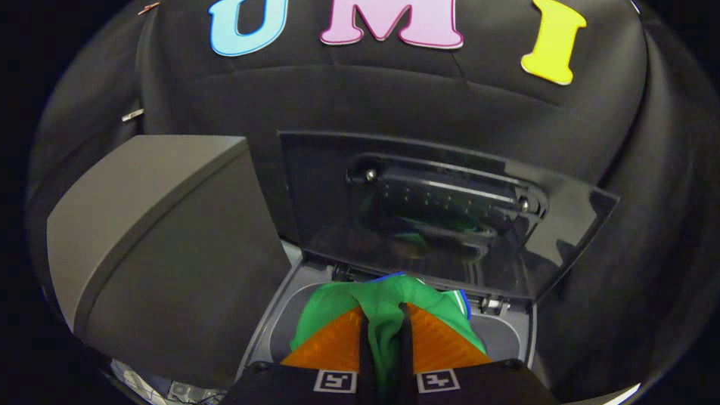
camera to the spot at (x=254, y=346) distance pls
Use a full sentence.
Looking through the camera, the spot at (x=254, y=346) is about 27.1 cm away.

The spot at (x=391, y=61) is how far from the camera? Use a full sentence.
Seen from the camera, the spot at (x=391, y=61) lies at a depth of 52.1 cm.

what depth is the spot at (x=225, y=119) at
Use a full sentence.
The range from the camera to the spot at (x=225, y=119) is 74.2 cm.

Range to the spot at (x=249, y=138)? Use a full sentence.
The distance from the camera to the spot at (x=249, y=138) comes out to 78.3 cm.

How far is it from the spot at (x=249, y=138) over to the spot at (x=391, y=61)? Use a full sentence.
Going straight from the spot at (x=249, y=138) to the spot at (x=391, y=61) covers 56.2 cm.

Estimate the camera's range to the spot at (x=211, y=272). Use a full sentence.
Seen from the camera, the spot at (x=211, y=272) lies at a depth of 23.2 cm.

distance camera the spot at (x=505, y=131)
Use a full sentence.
The z-distance from the camera to the spot at (x=505, y=131) is 55.9 cm.

